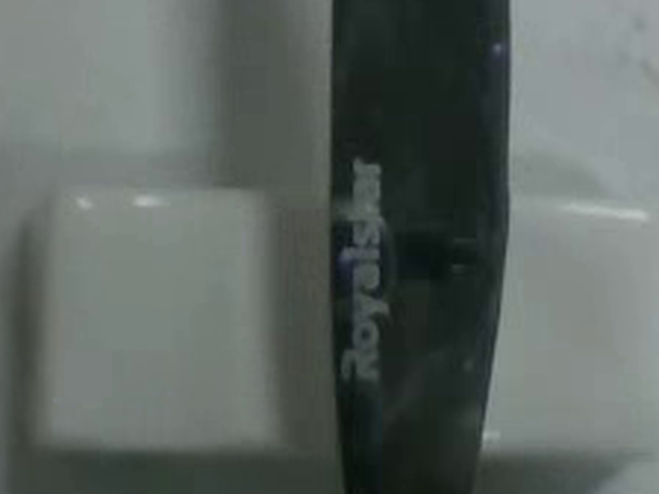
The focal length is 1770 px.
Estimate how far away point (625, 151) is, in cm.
21.7
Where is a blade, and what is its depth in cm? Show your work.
Position in the image: (416, 69)
Opposite edges: (334, 119), (505, 121)
Apparent span = sqrt((505 - 334)^2 + (121 - 119)^2) = 171 px
True span ≈ 1.7 cm
Depth = focal length * true span / apparent span = 1770 * 1.7 / 171 = 17.6 cm
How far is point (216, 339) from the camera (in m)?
0.20
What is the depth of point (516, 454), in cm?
20.1
